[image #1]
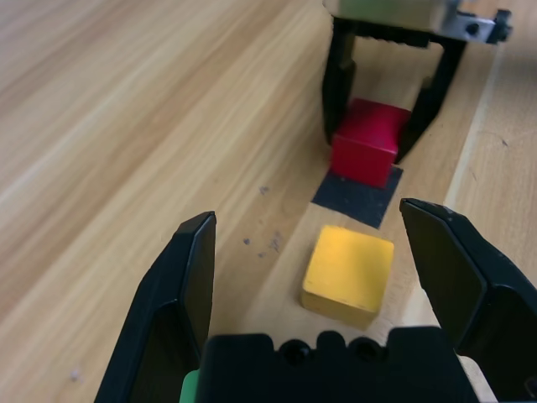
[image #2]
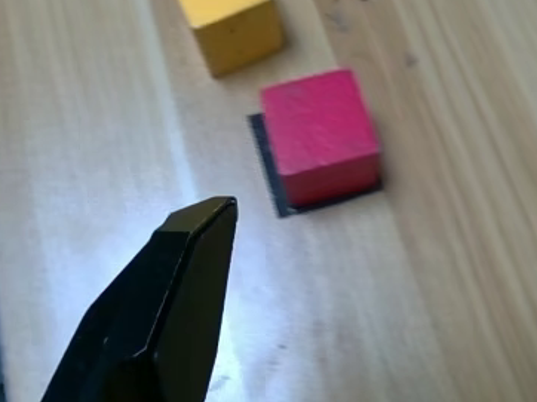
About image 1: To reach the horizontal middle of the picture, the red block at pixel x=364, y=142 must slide left.
